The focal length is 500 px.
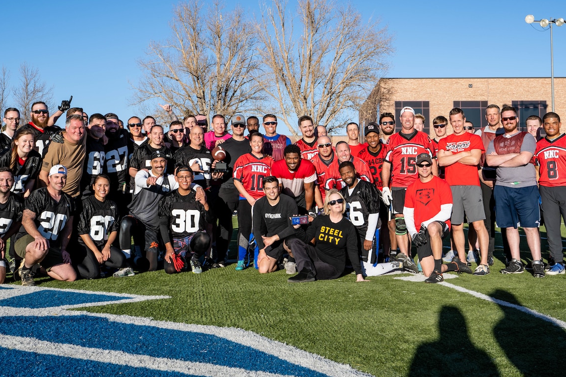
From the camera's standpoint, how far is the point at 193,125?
767 centimetres

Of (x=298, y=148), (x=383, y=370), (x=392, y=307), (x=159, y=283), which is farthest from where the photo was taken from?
(x=298, y=148)

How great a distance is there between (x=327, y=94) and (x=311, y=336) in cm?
2826

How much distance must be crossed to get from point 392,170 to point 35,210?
15.5 ft

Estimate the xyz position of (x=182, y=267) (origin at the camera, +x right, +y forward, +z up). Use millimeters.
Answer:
(-1318, 6628, -1031)

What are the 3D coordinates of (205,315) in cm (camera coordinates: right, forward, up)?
(-67, 439, -110)

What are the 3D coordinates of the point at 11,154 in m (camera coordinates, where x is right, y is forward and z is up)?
(-3.36, 6.23, 0.43)

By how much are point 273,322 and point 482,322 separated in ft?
5.68

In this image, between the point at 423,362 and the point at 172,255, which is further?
the point at 172,255

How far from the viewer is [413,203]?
6.44 m

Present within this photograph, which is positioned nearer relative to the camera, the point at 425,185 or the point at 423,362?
the point at 423,362

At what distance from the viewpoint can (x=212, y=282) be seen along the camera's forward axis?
5952mm

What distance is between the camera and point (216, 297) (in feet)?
16.8

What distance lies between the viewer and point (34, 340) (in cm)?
359

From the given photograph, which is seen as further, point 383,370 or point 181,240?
point 181,240

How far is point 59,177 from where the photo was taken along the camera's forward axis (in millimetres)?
6072

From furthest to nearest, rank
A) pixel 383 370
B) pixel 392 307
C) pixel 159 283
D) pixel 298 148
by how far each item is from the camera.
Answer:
pixel 298 148 > pixel 159 283 > pixel 392 307 > pixel 383 370

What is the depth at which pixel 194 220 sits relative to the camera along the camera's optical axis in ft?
22.6

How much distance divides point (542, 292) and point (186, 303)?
3709mm

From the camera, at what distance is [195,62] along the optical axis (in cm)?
3209

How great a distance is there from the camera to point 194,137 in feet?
24.7

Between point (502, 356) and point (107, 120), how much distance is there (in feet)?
20.3

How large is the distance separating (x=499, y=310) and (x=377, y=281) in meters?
1.72
